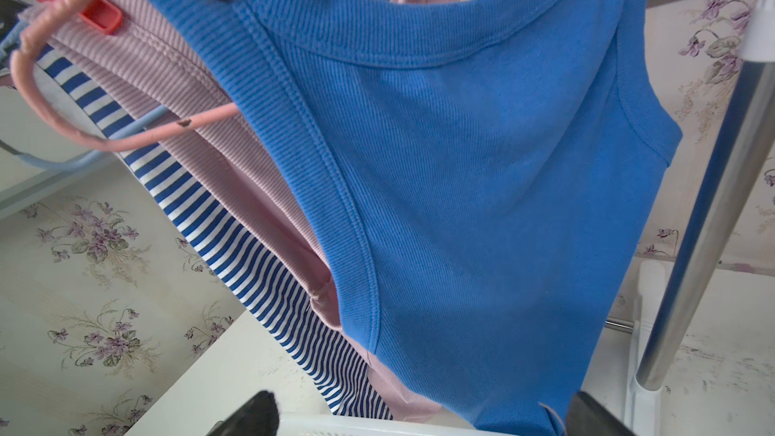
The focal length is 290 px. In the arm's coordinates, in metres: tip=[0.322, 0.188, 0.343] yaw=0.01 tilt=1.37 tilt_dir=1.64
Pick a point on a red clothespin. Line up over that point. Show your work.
Red clothespin: pixel (102, 14)
Going straight down, the gripper lands: below the picture
Offset right in the picture: about -0.108 m
Offset up in the picture: about 0.113 m
Picture right, in the arm's axes = (cos(yaw), sin(yaw)) = (cos(0.01), sin(0.01)) = (1.000, 0.010)
Picture up, in the arm's axes = (-sin(yaw), cos(yaw)) = (-0.010, 1.000)
Move = offset right * picture right + offset up * picture up = -0.108 * (1.000, 0.010) + 0.113 * (-0.010, 1.000) = (-0.109, 0.112) m
Target = tip + move = (0.322, 0.188) + (-0.109, 0.112) = (0.213, 0.300) m
Length of the move = sqrt((-0.109)^2 + 0.112^2) = 0.156 m
Lined up to begin with (within 0.02 m)? 0.156 >= 0.02, so no
